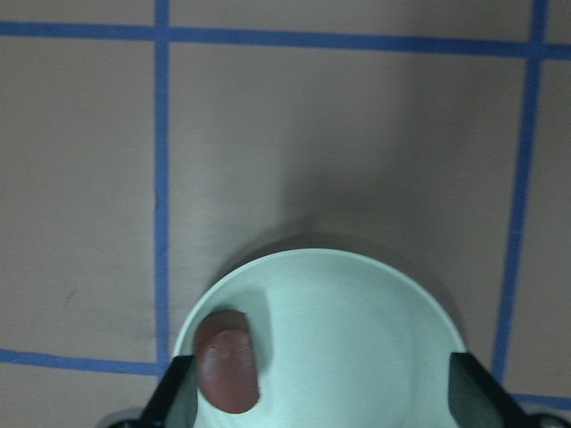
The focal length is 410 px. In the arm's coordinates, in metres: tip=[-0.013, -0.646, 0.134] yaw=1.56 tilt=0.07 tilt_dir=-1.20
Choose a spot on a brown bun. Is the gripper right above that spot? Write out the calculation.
Brown bun: at (227, 369)
Where the gripper would land: (318, 275)
Gap right in the image: about -0.055 m
Gap up in the image: about -0.052 m
Image right, in the arm's axes = (cos(yaw), sin(yaw)) = (cos(1.56), sin(1.56)) = (0.011, 1.000)
Image up, in the arm's axes = (-sin(yaw), cos(yaw)) = (-1.000, 0.011)
Move = gap right * image right + gap up * image up = -0.055 * (0.011, 1.000) + (-0.052) * (-1.000, 0.011) = (0.051, -0.056) m
Target = tip + move = (-0.013, -0.646) + (0.051, -0.056) = (0.038, -0.702) m
Distance to move = sqrt(0.051^2 + (-0.056)^2) = 0.076 m
Lined up (within 0.02 m)? 0.076 >= 0.02, so no
